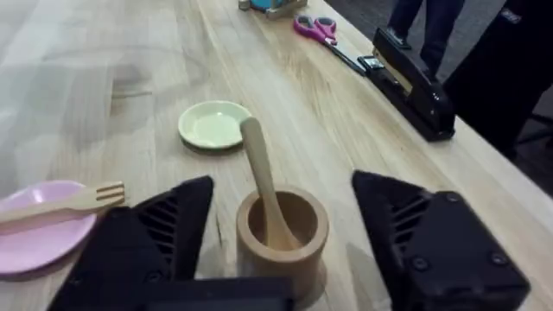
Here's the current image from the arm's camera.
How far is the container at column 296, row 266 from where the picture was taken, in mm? 183
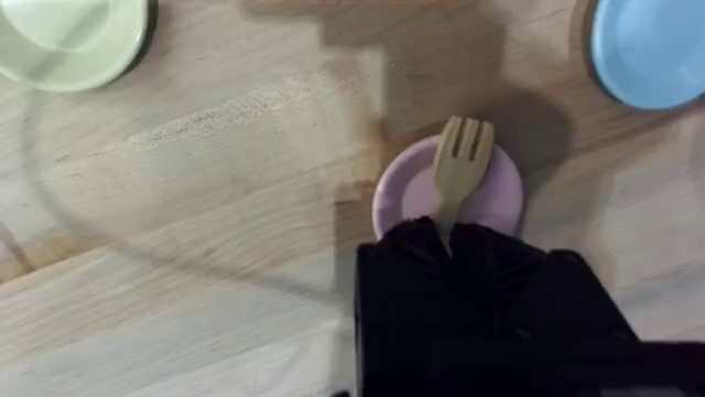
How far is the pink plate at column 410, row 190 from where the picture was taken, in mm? 207
